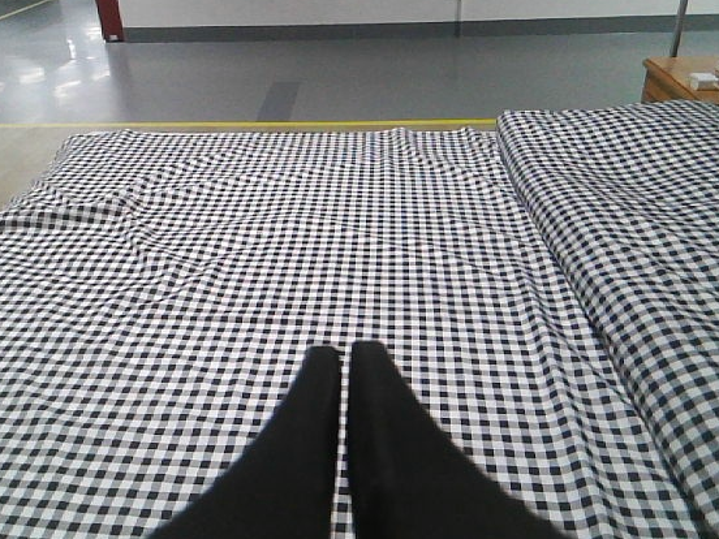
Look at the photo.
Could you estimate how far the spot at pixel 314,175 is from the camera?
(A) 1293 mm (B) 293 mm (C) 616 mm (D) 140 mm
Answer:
A
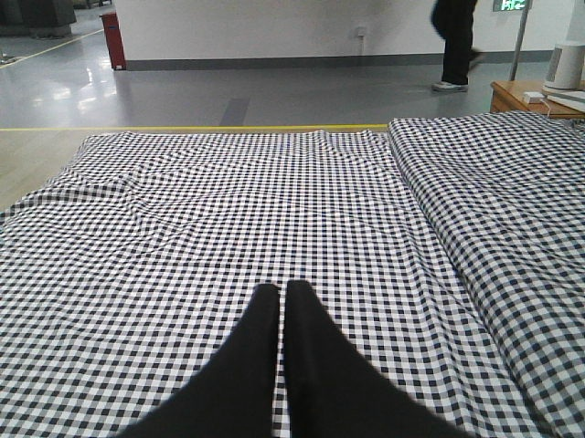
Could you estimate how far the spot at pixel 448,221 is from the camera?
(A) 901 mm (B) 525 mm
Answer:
A
